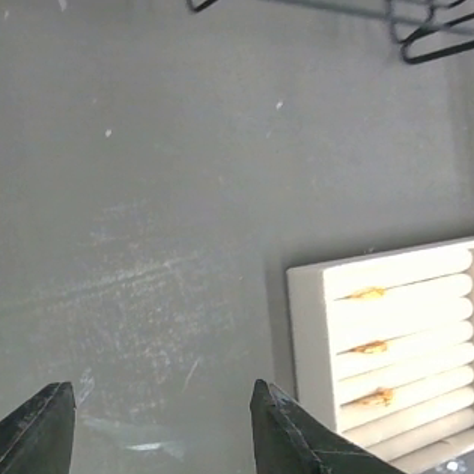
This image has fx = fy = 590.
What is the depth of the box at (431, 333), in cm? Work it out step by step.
Real span ≈ 13.7 cm
Endpoints: (417, 247), (452, 456)
Apparent span = √((452 - 417)² + (456 - 247)²) = 212 px
Depth = focal length · real span / apparent span = 590 · 13.7 / 212 = 38.1 cm
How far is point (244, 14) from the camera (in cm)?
30.3
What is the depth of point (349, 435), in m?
0.34
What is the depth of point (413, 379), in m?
0.37
